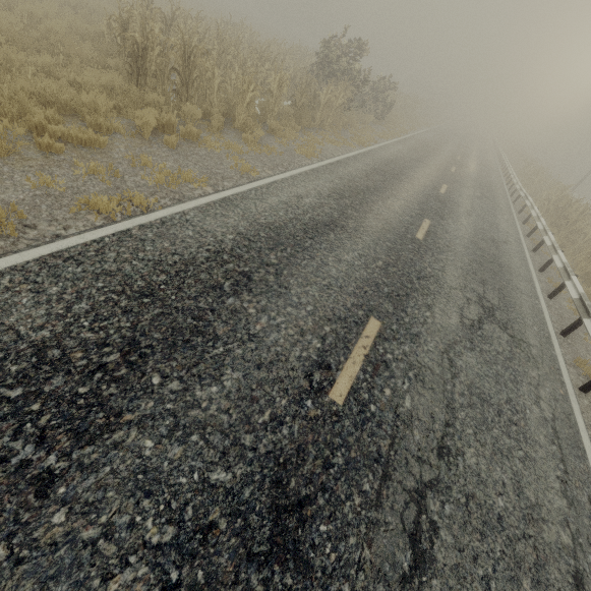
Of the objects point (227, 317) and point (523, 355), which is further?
point (523, 355)

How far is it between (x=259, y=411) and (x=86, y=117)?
673cm

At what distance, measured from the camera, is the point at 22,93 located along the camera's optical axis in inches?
227

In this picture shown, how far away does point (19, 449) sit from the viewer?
230 cm

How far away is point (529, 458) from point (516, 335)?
9.85 feet

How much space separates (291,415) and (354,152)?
1189cm

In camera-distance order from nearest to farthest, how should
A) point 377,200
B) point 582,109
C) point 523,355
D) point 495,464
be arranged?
point 495,464
point 523,355
point 377,200
point 582,109

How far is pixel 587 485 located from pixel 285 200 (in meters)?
6.64

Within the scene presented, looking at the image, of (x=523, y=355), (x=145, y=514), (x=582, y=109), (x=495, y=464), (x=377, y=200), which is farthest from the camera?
(x=582, y=109)

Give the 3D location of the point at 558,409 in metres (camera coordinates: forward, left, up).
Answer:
(5.14, -4.23, -1.83)

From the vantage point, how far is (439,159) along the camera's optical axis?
61.2ft

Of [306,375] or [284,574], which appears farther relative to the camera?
[306,375]

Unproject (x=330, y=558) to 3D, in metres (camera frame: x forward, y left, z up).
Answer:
(2.46, -0.26, -1.99)

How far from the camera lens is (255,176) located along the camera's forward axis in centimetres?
776

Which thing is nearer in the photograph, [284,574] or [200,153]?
[284,574]

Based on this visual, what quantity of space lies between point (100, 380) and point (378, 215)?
7181 millimetres

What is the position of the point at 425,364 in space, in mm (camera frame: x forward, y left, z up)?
(4566, -1846, -977)

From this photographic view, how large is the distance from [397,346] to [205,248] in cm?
309

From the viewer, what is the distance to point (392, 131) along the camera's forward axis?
66.4ft

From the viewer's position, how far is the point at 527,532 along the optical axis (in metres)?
3.28

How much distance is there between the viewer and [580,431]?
495 centimetres

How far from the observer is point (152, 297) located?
12.2 feet
